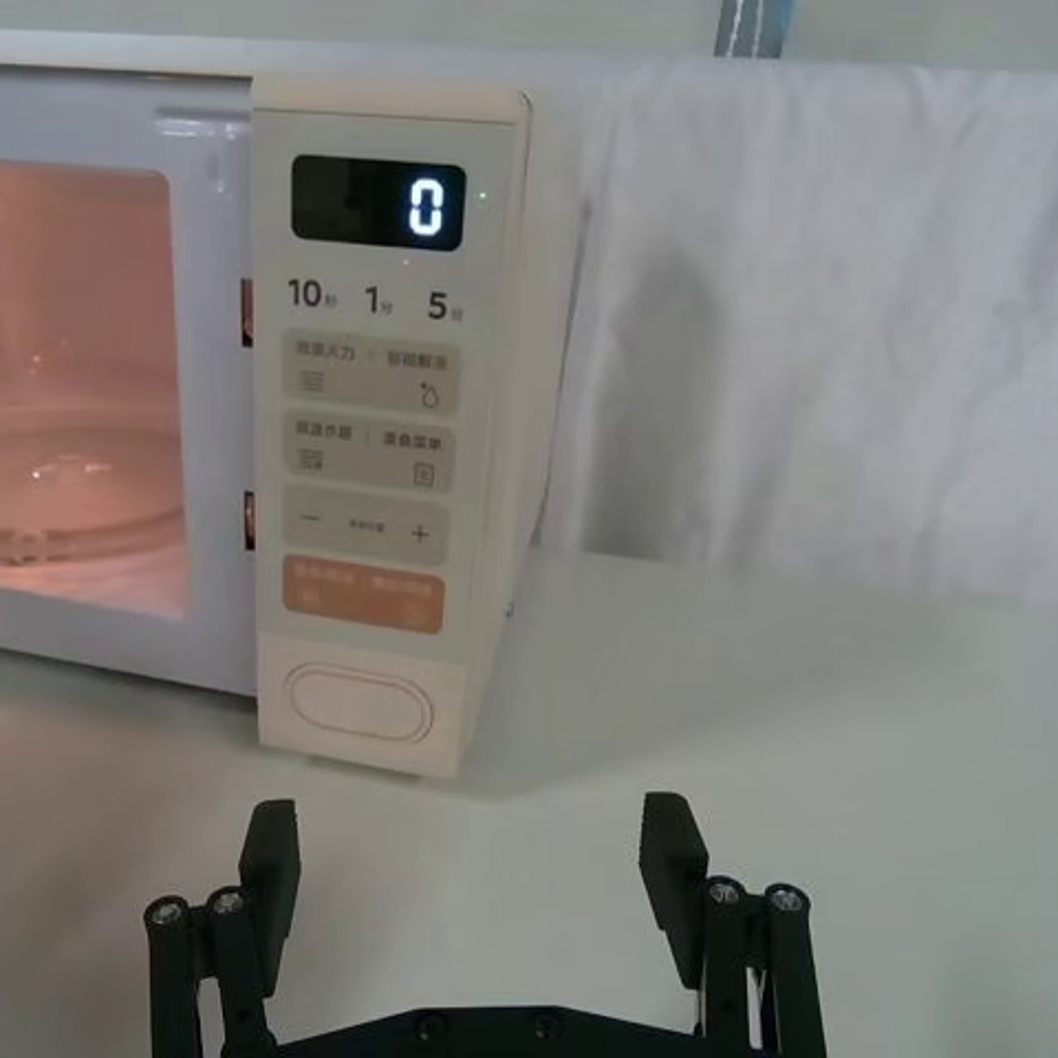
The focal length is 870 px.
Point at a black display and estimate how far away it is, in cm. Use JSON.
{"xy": [349, 199], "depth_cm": 25.5}
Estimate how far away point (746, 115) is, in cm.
53.3
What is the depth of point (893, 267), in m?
0.549
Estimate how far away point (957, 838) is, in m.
0.343
